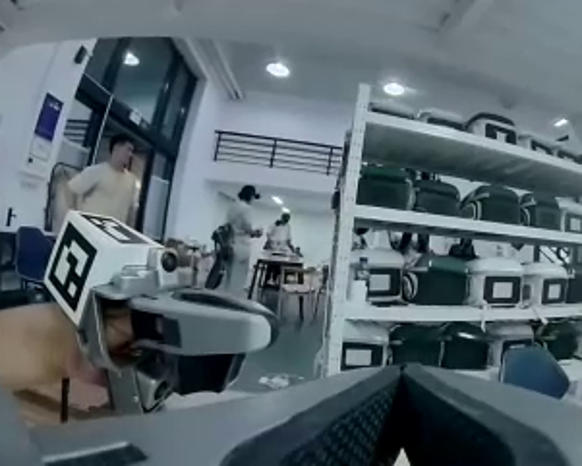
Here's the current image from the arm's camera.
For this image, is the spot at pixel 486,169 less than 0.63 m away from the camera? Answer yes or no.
No

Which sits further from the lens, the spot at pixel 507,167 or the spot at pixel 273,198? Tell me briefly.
The more distant is the spot at pixel 273,198.

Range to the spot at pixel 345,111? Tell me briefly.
Close to 7.01 m.

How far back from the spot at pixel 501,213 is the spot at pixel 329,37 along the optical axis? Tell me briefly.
About 0.53 m.

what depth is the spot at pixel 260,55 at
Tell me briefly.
About 5.78 m.

